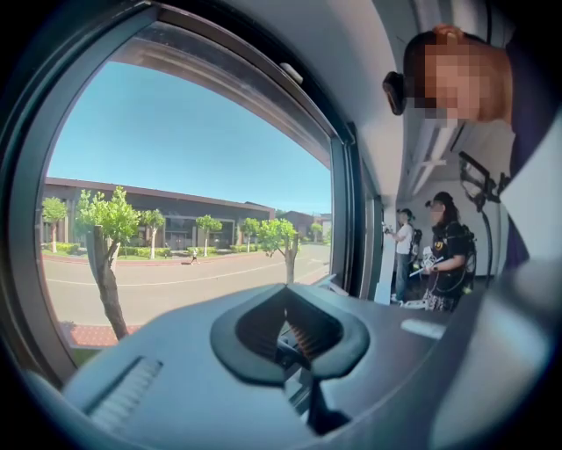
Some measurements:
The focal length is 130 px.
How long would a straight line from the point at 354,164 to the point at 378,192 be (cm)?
129.2cm
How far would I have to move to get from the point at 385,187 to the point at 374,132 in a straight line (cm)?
102.9cm
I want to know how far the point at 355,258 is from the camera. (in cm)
50.9cm
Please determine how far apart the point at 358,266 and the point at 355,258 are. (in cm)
4.2cm
